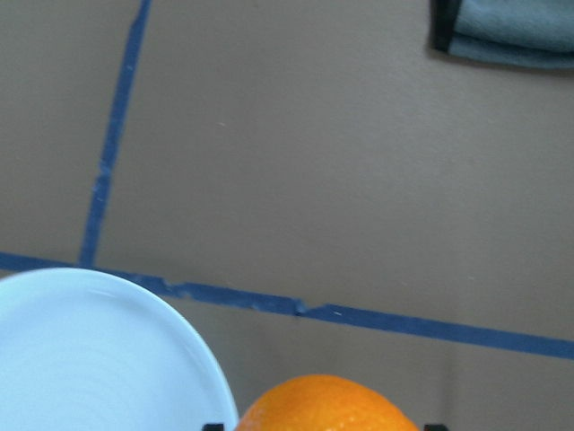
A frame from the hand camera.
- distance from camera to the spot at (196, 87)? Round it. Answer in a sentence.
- That's 27 cm.
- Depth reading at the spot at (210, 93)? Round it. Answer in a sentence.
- The spot at (210, 93) sits about 27 cm away.
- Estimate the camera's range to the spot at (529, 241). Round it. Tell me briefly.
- 24 cm or so.
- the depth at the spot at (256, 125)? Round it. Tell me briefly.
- Looks like 26 cm.
